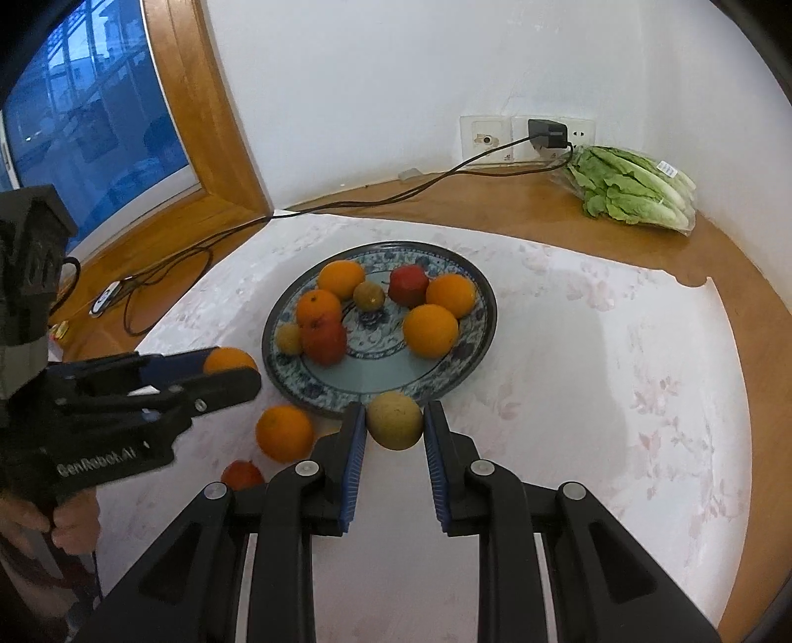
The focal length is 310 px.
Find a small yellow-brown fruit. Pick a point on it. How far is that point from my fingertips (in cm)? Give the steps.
Where the fingertips would meet: pixel (398, 416), depth ≈ 12.9 cm
Small yellow-brown fruit: pixel (394, 421), depth ≈ 11.3 cm
Ahead = object depth - fingertip depth = 11.3 - 12.9 = -1.6 cm
Right of the fingertips ≈ -0.2 cm
Down from the fingertips ≈ -0.3 cm
Straight-line distance = √(ahead² + right² + down²) = √((-1.6)² + (-0.2)² + (-0.3)²) = 1.6 cm
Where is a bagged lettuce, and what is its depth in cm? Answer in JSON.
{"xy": [633, 188], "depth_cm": 27.0}
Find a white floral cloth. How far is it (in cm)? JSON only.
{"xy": [618, 371], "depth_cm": 16.9}
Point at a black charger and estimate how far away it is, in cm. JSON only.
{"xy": [547, 133], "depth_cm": 33.7}
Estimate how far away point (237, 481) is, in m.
0.138
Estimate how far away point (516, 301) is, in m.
0.230
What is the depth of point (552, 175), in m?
0.340
